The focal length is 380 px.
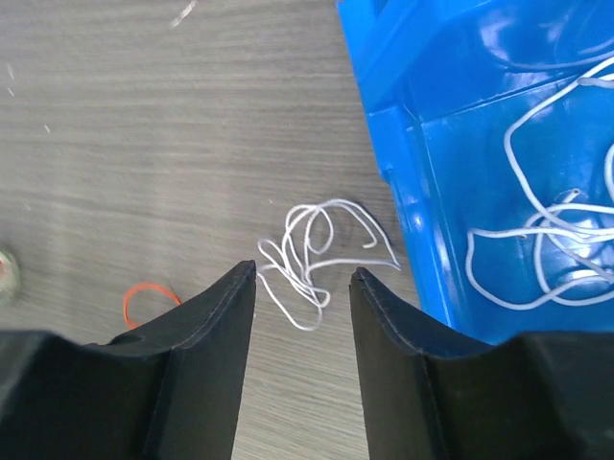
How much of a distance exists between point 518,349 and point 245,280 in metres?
0.098

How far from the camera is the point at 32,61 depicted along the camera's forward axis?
31.5 centimetres

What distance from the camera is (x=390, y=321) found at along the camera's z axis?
9.0 centimetres

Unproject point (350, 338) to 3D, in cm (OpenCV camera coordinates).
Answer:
(2.6, 6.8, 23.3)

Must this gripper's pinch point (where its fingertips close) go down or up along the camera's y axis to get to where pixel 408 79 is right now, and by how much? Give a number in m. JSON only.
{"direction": "up", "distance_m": 0.074}

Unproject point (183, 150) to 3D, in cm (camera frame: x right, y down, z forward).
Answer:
(-8.9, -5.6, 26.7)

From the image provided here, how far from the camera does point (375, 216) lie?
0.222m

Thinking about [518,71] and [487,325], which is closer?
[518,71]

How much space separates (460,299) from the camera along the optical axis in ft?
0.671

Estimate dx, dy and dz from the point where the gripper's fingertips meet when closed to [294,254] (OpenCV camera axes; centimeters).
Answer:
(-0.6, -0.2, 9.3)

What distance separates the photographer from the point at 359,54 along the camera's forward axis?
161 mm

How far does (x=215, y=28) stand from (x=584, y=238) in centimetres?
25.2

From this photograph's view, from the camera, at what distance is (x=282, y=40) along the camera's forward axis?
0.235 metres

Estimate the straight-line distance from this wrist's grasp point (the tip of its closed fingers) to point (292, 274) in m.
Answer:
0.096

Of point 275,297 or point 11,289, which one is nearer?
point 275,297

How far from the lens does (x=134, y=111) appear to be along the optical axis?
28.0 cm

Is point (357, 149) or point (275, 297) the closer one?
point (357, 149)

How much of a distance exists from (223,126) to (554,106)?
19.3 cm

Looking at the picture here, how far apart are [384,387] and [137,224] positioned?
256 mm

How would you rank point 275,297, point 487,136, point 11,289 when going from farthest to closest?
point 11,289
point 275,297
point 487,136

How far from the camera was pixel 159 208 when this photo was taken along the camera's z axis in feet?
0.913

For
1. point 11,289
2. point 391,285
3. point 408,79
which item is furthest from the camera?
point 11,289

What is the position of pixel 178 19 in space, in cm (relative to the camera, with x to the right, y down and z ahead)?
(-9.1, -14.7, 26.1)

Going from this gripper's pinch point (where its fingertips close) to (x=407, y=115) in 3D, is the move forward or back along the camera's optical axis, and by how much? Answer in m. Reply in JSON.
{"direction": "forward", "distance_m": 0.019}

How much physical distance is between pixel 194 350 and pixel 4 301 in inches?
14.51

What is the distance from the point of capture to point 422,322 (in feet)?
0.293

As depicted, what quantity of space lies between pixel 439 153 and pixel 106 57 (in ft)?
0.845
